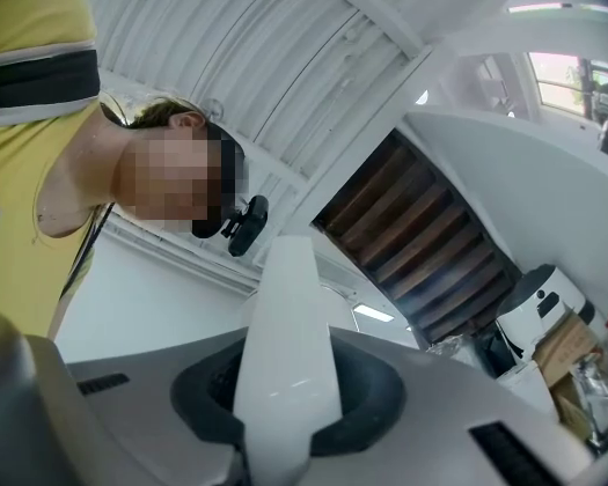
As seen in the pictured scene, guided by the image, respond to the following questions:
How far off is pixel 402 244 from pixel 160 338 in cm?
274.9

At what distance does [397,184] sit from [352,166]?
53.8 cm

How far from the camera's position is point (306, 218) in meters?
1.806

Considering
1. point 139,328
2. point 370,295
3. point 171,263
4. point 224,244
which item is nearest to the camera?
point 139,328

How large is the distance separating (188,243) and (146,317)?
94.7 cm

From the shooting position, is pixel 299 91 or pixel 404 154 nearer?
pixel 299 91

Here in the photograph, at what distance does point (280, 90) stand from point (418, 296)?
102.96 inches

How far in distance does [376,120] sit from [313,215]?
106.6 cm

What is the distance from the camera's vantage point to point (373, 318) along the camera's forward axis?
12.527ft

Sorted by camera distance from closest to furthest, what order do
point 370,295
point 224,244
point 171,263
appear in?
point 171,263
point 224,244
point 370,295

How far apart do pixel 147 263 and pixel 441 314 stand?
11.849 ft

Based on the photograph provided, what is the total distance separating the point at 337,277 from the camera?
8.985 ft

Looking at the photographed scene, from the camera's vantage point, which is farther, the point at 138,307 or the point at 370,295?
the point at 370,295

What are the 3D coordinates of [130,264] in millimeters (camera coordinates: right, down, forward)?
(-2034, 257, 1505)

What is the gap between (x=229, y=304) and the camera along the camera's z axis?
2.144 meters

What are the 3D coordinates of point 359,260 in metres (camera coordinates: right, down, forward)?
(0.637, 0.205, 1.962)

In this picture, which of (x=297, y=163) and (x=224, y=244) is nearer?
(x=297, y=163)

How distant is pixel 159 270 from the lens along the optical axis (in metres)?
1.737

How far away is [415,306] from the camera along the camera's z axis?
1.867 m

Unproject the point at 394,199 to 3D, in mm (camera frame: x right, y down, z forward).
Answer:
(901, -429, 1627)

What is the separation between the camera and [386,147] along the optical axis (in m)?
1.562

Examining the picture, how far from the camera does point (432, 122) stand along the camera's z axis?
3.406 feet

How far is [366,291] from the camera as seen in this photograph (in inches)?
121.90
